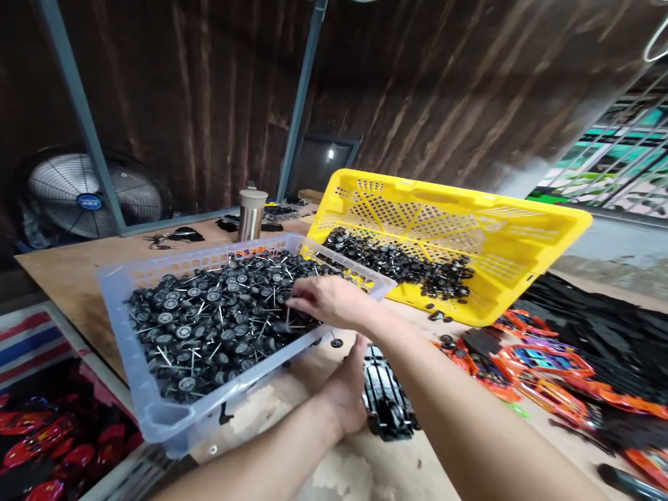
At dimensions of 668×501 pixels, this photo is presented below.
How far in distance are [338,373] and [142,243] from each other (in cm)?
64.6

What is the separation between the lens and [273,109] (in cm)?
158.3

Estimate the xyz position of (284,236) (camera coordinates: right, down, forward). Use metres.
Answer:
(-0.130, -0.047, 0.538)

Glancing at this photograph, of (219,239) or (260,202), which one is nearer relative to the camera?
(260,202)

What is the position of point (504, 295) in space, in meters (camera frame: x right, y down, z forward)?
(0.350, 0.125, 0.546)

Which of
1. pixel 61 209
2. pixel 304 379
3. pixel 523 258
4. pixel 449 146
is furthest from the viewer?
pixel 449 146

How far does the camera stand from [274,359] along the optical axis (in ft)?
0.740

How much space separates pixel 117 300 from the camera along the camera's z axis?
0.238 m

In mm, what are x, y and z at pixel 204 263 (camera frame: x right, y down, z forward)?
(-262, 35, 394)

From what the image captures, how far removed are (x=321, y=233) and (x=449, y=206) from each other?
35.7 centimetres

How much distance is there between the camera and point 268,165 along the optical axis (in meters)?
1.943

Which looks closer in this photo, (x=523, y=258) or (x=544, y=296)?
(x=523, y=258)

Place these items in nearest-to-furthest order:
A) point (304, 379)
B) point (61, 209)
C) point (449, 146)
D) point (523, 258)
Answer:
point (304, 379) → point (523, 258) → point (61, 209) → point (449, 146)

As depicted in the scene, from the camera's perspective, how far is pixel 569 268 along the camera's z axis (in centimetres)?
204.6

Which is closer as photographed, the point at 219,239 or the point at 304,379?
the point at 304,379

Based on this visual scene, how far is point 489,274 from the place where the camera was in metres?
0.618

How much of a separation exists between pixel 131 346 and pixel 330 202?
51.7 centimetres

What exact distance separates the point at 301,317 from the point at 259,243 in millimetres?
262

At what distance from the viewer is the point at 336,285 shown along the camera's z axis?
26.4 centimetres

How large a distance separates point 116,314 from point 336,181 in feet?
1.727

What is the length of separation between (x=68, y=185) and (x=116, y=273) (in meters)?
0.755

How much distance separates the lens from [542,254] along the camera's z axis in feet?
1.671

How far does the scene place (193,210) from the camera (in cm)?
145.3
